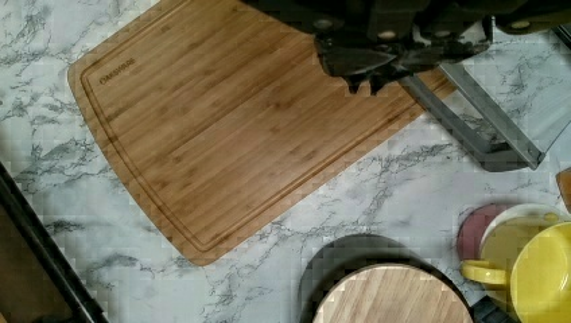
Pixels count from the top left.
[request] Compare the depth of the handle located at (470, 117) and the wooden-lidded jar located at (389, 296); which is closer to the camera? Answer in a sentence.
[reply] Looking at the handle located at (470, 117) and the wooden-lidded jar located at (389, 296), the camera sits closer to the wooden-lidded jar.
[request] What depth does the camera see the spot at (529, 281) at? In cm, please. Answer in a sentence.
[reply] The spot at (529, 281) lies at roughly 38.5 cm from the camera.
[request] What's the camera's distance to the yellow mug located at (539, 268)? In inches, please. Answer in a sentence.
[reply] From the lens, the yellow mug located at (539, 268) is about 15.0 in away.
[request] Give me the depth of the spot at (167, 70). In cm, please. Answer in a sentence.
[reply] Measured from the camera, the spot at (167, 70) is 50.0 cm away.
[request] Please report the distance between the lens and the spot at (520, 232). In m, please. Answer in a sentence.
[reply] The camera is separated from the spot at (520, 232) by 0.382 m.
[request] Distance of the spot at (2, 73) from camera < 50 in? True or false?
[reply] true
